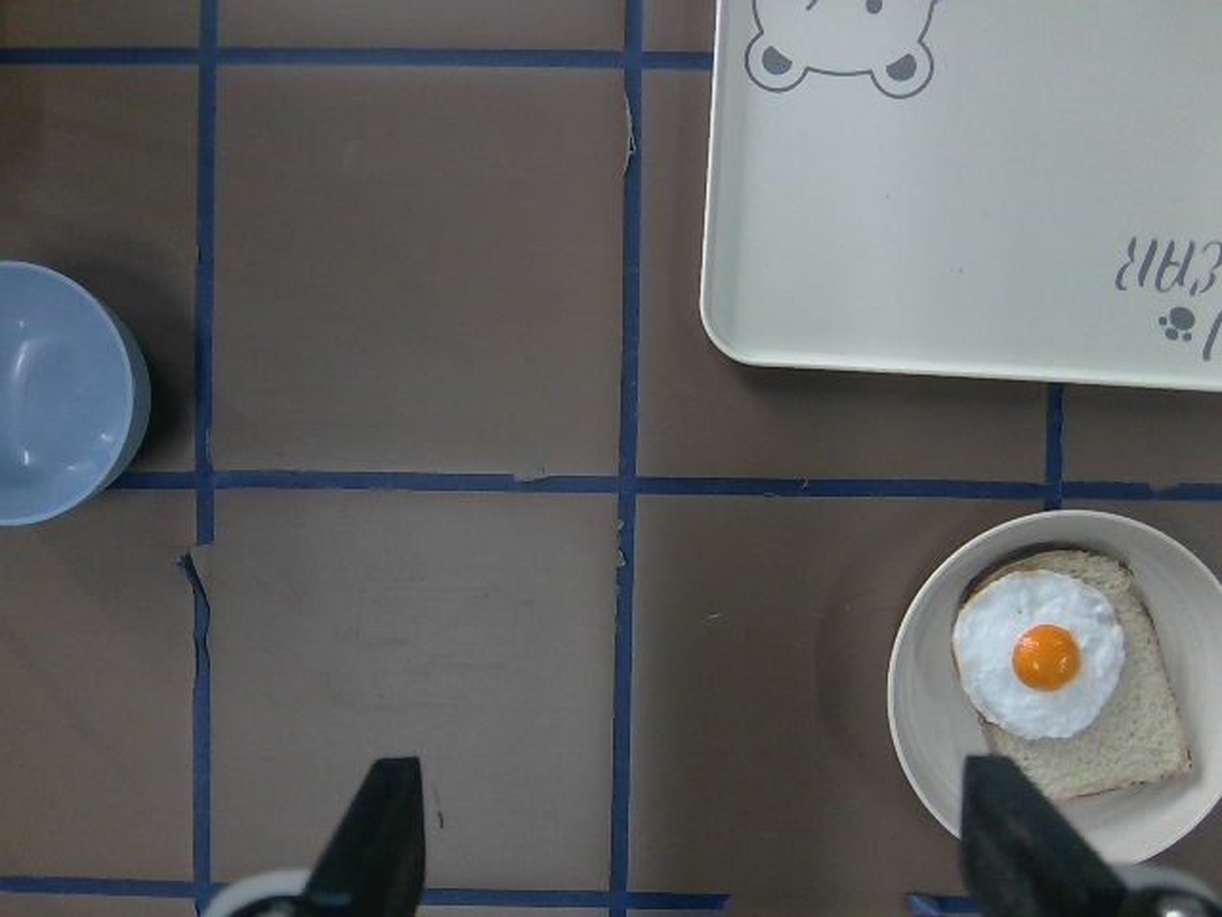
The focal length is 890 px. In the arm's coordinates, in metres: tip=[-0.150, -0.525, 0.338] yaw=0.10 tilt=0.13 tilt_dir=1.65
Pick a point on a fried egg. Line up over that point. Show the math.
Fried egg: pixel (1037, 639)
Going straight down, the gripper lands at: (643, 575)
Offset right in the image ≈ 0.208 m
Offset up in the image ≈ -0.036 m
Image right, in the arm's axes = (cos(yaw), sin(yaw)) = (cos(0.10), sin(0.10)) = (0.995, 0.100)
Image up, in the arm's axes = (-sin(yaw), cos(yaw)) = (-0.100, 0.995)
Move = offset right × image right + offset up × image up = 0.208 × (0.995, 0.100) + (-0.036) × (-0.100, 0.995) = (0.211, -0.015) m
Target = tip + move = (-0.150, -0.525) + (0.211, -0.015) = (0.061, -0.540) m
Distance to move = √(0.211² + (-0.015)²) = 0.212 m
Lined up before moving (within 0.02 m)? 0.212 ≥ 0.02, so no
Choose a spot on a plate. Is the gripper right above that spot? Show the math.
Plate: pixel (1135, 822)
Going straight down, the gripper lands at: (643, 575)
Offset right in the image ≈ 0.267 m
Offset up in the image ≈ -0.141 m
Image right, in the arm's axes = (cos(yaw), sin(yaw)) = (cos(0.10), sin(0.10)) = (0.995, 0.100)
Image up, in the arm's axes = (-sin(yaw), cos(yaw)) = (-0.100, 0.995)
Move = offset right × image right + offset up × image up = 0.267 × (0.995, 0.100) + (-0.141) × (-0.100, 0.995) = (0.280, -0.114) m
Target = tip + move = (-0.150, -0.525) + (0.280, -0.114) = (0.130, -0.639) m
Distance to move = √(0.280² + (-0.114)²) = 0.302 m
Lined up (within 0.02 m)? 0.302 ≥ 0.02, so no
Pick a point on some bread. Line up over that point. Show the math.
Bread: pixel (1135, 744)
Going straight down, the gripper lands at: (643, 575)
Offset right in the image ≈ 0.267 m
Offset up in the image ≈ -0.097 m
Image right, in the arm's axes = (cos(yaw), sin(yaw)) = (cos(0.10), sin(0.10)) = (0.995, 0.100)
Image up, in the arm's axes = (-sin(yaw), cos(yaw)) = (-0.100, 0.995)
Move = offset right × image right + offset up × image up = 0.267 × (0.995, 0.100) + (-0.097) × (-0.100, 0.995) = (0.275, -0.070) m
Target = tip + move = (-0.150, -0.525) + (0.275, -0.070) = (0.125, -0.595) m
Distance to move = √(0.275² + (-0.070)²) = 0.284 m
Lined up before moving (within 0.02 m)? 0.284 ≥ 0.02, so no
